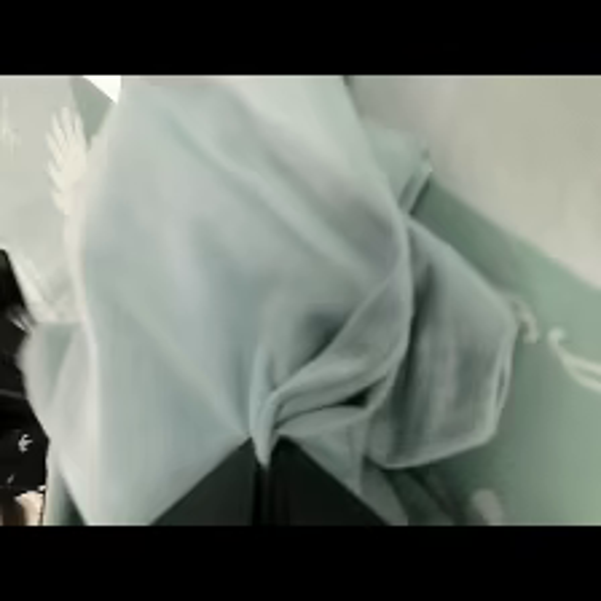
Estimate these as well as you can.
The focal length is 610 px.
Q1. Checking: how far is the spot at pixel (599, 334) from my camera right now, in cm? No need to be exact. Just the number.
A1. 16

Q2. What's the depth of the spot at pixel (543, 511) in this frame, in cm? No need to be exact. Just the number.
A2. 19

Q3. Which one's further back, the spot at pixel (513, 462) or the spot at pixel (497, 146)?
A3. spot at pixel (513, 462)

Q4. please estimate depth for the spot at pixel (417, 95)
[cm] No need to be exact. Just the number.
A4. 18

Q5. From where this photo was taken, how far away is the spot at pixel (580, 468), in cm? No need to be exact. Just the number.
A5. 17

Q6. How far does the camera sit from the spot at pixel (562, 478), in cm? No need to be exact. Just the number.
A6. 18

